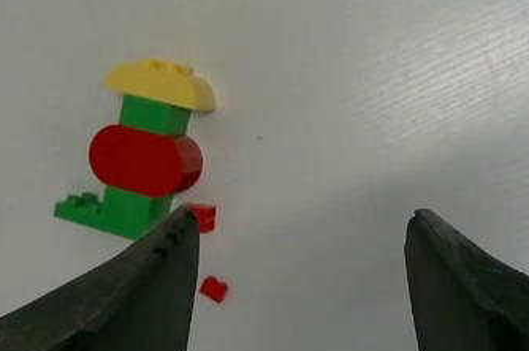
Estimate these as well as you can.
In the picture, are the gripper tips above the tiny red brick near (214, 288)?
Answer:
Yes.
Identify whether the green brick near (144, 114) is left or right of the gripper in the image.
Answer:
Left.
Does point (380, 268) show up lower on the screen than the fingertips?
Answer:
Yes.
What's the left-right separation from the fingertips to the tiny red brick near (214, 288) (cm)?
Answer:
Left by 5.5 cm.
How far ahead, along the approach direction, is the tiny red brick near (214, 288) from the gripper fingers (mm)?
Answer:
99 mm.
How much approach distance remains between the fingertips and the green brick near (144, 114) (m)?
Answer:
0.165 m.
